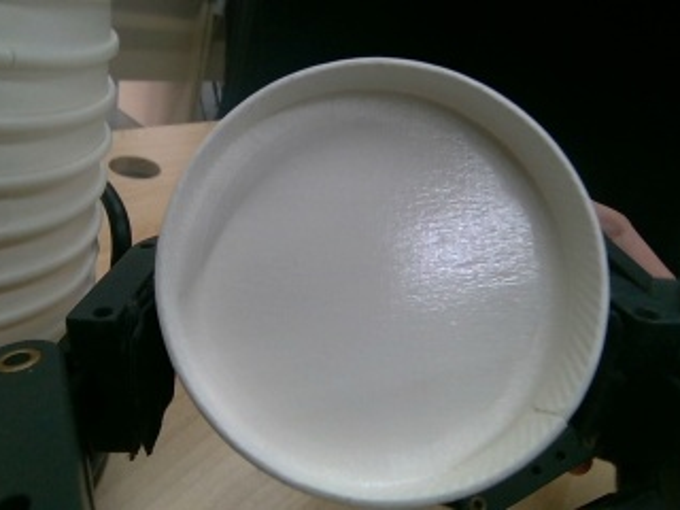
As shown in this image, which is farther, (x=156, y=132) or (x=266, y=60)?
(x=266, y=60)

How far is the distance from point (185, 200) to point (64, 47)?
53 mm

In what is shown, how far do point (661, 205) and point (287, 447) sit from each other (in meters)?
0.90

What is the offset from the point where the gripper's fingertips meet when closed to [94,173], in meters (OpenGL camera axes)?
(-0.071, 0.026, -0.016)

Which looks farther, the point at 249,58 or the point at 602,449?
the point at 249,58

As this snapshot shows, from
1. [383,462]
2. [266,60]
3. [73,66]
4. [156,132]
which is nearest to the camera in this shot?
[383,462]

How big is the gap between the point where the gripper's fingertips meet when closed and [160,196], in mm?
347

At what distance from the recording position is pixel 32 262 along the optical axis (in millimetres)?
116

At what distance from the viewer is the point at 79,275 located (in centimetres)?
13.8

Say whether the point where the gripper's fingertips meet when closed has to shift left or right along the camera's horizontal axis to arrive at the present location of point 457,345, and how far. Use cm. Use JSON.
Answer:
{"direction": "right", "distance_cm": 2.2}

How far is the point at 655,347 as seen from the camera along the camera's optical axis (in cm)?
8.0

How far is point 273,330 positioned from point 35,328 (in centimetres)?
8.9

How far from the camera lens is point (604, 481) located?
293mm

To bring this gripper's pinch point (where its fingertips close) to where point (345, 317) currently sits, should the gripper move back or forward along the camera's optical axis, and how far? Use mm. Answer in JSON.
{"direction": "back", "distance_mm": 25}

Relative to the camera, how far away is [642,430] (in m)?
0.09

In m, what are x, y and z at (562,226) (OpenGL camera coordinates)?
(0.041, 0.005, -0.090)

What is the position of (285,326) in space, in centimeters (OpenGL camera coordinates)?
(-1.0, -1.3, -8.6)

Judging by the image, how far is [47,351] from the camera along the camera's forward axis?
0.07 m

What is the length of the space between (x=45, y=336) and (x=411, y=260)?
11.6 centimetres

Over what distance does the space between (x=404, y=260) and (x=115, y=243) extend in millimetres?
106

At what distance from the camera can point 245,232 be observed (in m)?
0.09

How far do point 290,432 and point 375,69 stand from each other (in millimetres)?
66

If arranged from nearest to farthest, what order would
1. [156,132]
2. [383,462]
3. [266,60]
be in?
[383,462], [156,132], [266,60]

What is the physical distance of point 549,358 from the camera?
0.09 metres

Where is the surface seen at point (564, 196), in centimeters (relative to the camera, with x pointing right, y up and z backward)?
(4.1, 1.1, -8.8)

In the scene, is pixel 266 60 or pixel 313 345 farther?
pixel 266 60

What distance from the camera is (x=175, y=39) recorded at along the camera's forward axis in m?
1.70
